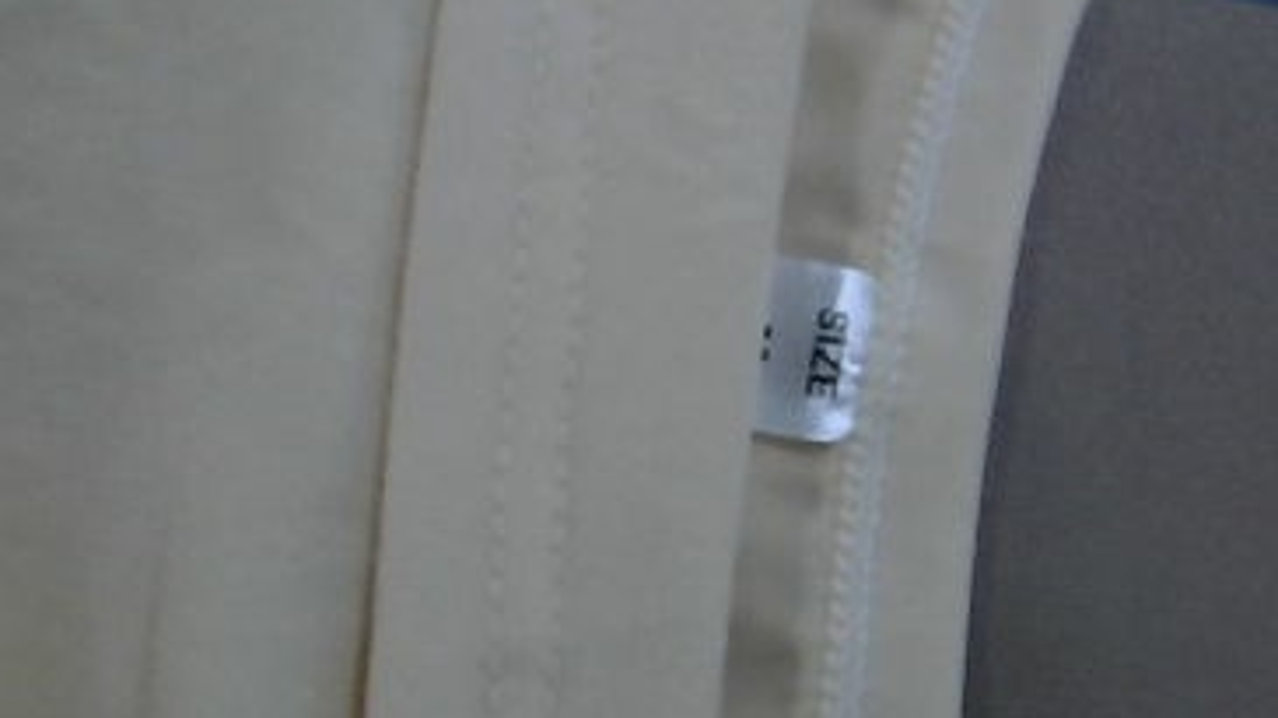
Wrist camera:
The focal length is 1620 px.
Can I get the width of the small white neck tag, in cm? 1.4 cm.
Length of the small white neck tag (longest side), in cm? 2.3 cm.
